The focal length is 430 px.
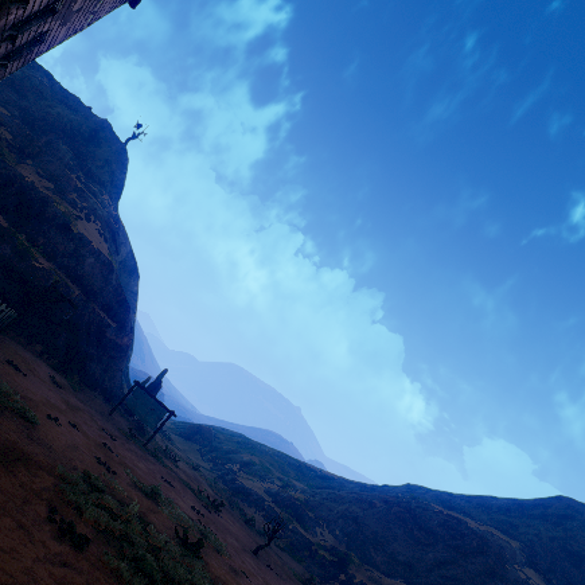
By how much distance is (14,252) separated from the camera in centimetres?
2102

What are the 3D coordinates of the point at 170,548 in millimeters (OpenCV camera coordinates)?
(-2792, 5727, 10251)

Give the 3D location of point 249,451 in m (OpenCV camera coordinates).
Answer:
(-5.65, 20.16, 57.53)

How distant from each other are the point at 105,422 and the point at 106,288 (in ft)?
38.1

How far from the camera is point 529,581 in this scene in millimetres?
32242

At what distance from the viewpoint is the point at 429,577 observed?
31.8 m

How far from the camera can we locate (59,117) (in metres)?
41.9

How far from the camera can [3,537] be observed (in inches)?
218

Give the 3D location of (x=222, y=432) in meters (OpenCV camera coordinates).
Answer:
(-10.04, 19.53, 62.98)

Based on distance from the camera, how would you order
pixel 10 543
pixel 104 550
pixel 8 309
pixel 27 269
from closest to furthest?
pixel 10 543 → pixel 104 550 → pixel 8 309 → pixel 27 269

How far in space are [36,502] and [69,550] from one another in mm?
1028

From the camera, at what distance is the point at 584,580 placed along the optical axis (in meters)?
37.7

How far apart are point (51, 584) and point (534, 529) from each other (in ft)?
161

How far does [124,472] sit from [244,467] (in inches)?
1431

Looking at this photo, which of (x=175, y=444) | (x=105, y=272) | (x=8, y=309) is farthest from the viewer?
(x=175, y=444)

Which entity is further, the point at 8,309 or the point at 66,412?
the point at 8,309

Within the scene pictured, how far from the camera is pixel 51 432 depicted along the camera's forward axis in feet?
36.6

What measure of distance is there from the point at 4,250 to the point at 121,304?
10431 millimetres

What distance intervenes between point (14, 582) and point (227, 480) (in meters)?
37.6

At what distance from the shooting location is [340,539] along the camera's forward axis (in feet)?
115

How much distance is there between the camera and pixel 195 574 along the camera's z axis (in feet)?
32.5

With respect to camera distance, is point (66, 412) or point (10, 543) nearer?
point (10, 543)
